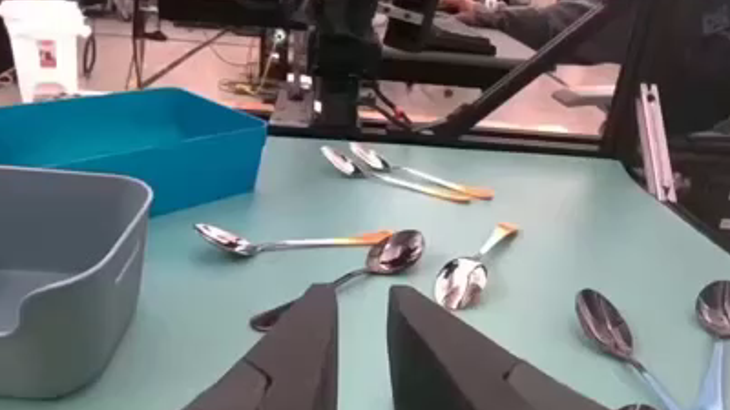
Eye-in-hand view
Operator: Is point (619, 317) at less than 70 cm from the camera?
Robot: Yes
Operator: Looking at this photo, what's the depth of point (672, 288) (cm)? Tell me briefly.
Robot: I'd say 49 cm.
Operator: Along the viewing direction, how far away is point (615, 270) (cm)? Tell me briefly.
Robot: 51 cm.
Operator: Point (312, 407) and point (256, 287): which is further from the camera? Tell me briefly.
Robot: I think point (256, 287).
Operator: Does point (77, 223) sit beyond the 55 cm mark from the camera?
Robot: No
